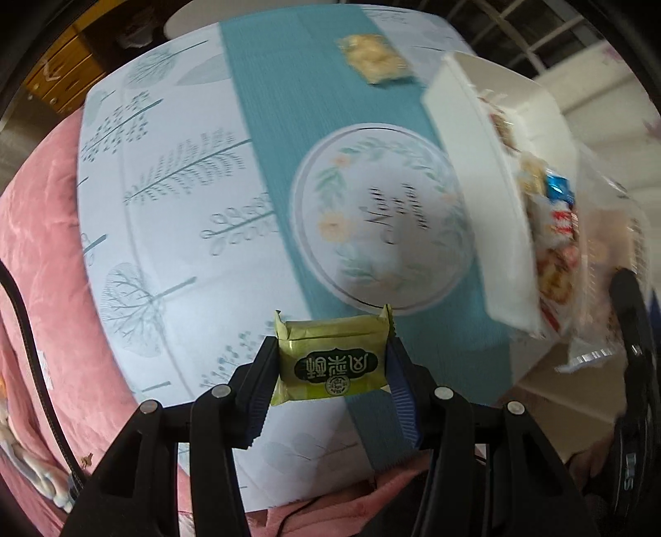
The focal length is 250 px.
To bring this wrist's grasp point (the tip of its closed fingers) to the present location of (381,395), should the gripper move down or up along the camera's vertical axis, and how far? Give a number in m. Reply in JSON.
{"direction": "down", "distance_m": 0.087}

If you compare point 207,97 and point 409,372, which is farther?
point 207,97

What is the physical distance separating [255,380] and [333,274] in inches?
6.19

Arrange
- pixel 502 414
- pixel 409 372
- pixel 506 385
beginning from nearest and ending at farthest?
pixel 502 414
pixel 409 372
pixel 506 385

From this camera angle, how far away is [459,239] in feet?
0.844

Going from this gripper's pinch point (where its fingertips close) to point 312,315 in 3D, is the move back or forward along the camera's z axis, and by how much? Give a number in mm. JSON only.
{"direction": "forward", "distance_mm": 101}

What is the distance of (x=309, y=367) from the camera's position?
0.109 m

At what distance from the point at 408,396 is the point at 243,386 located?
58 millimetres

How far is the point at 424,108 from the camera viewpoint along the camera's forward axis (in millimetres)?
247

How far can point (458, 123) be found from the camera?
0.669 ft

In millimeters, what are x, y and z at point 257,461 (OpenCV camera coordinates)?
(-79, 201, 224)

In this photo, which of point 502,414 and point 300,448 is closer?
point 502,414

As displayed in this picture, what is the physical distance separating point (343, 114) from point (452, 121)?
120 mm

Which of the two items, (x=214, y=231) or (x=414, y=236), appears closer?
(x=214, y=231)

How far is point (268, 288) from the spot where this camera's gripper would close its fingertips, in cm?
11.1

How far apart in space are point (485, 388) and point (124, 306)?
1.451ft

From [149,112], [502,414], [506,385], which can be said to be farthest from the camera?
[506,385]

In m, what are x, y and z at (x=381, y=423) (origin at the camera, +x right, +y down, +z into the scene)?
(0.059, 0.158, 0.247)

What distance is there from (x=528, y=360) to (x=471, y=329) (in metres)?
0.158

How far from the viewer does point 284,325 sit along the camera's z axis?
112mm

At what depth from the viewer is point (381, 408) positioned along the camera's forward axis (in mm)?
246

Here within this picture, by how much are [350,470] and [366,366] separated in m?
0.229

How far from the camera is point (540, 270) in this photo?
192mm

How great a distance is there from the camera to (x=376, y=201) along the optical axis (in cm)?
24.0

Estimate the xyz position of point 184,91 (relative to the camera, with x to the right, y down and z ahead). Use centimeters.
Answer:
(-16.8, -22.1, 19.9)

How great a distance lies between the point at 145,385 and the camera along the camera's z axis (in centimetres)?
20.2

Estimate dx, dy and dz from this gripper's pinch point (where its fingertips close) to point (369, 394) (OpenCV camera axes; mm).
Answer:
(43, 83, 113)
